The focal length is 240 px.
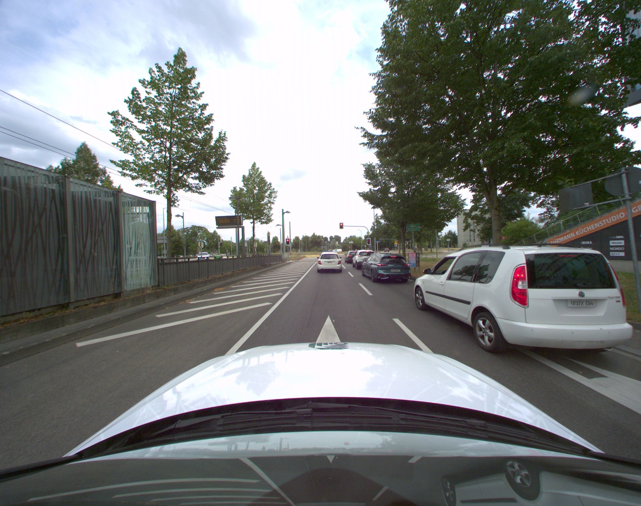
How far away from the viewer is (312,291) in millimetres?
9247

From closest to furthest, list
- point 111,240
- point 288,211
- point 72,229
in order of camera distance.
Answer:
point 72,229, point 111,240, point 288,211

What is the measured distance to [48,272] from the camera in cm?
458

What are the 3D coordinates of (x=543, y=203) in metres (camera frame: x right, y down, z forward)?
(59.15, -12.88, 64.89)

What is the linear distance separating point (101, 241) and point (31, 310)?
187cm

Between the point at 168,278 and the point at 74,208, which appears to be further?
the point at 168,278

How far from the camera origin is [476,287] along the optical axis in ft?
12.8

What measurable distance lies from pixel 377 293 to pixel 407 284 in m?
3.26

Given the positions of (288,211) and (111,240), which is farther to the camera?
(288,211)

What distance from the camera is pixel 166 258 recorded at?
28.3 feet

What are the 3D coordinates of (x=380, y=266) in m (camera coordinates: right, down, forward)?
(2.64, 0.70, 11.30)

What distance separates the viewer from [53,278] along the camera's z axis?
4.68 metres

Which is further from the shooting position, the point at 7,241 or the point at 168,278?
the point at 168,278

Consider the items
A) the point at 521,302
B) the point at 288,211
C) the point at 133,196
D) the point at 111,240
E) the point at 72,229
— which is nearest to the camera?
the point at 521,302

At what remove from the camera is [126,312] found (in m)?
5.66

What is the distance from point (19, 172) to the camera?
4.24 metres

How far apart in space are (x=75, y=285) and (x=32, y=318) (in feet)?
2.86

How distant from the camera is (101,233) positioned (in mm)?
5707

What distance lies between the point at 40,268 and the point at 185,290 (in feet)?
13.8

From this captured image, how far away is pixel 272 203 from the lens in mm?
18554

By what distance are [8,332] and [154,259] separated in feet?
11.8

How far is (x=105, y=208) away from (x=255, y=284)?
635 centimetres

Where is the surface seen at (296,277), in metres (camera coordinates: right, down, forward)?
(-1.73, 1.50, 14.35)
